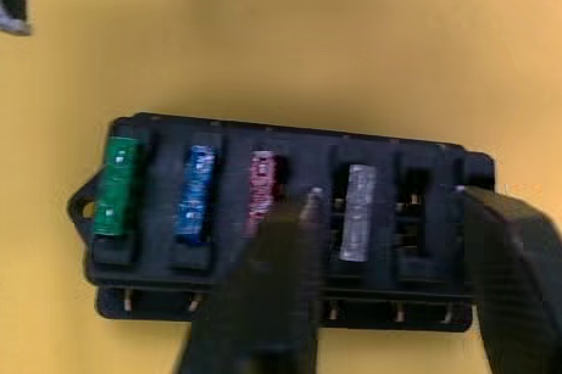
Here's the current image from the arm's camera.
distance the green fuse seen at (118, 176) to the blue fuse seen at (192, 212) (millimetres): 18
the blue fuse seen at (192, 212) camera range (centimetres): 10.2
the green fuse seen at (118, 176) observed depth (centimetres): 10.2
